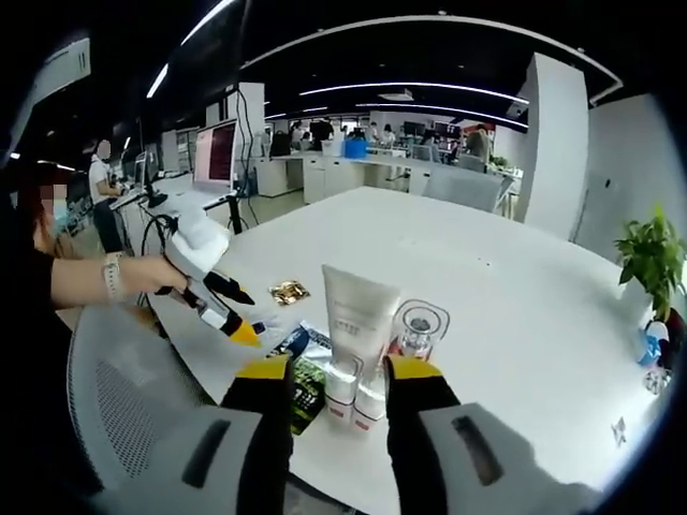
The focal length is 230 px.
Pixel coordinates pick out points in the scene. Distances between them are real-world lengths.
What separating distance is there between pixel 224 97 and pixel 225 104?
0.843 ft

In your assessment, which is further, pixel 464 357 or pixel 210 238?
pixel 464 357

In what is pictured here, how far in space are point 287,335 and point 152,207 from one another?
0.71 m

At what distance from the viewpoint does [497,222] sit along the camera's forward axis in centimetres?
80.3

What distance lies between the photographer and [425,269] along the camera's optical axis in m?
0.49

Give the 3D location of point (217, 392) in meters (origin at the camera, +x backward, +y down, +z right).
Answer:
(-0.229, 0.180, -0.166)

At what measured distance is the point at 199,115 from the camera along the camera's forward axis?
3400 mm

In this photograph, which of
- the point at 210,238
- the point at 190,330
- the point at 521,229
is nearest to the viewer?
the point at 210,238

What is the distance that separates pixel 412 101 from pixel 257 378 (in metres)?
6.26

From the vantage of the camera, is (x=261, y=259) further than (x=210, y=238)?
Yes

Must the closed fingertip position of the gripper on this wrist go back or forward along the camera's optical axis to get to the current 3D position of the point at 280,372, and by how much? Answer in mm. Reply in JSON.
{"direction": "back", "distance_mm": 39}

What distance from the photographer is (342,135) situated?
2752mm

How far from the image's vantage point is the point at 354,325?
164 millimetres

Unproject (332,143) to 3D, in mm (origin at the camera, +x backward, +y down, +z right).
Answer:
(-2782, -1548, -124)

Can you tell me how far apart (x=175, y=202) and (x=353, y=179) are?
93.80 inches

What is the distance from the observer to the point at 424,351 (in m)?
0.14

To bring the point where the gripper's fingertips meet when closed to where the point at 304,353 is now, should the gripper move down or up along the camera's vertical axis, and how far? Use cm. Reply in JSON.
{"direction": "down", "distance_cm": 8.1}

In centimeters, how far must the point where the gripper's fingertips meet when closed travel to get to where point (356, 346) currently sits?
4.4

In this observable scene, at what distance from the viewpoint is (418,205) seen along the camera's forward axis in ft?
3.08

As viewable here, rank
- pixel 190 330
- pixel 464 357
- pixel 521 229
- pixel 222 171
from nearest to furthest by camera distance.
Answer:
pixel 464 357 < pixel 190 330 < pixel 222 171 < pixel 521 229

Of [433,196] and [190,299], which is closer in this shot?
[190,299]

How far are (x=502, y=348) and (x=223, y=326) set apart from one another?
1.388 ft

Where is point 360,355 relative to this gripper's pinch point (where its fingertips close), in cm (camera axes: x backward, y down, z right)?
(-4.2, 2.4, 0.4)

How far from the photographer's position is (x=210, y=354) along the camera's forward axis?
283 millimetres

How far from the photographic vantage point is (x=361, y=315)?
15.9cm

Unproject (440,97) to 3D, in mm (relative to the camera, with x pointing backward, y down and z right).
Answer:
(-4082, -3913, 2415)

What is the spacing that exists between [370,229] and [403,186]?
2818mm
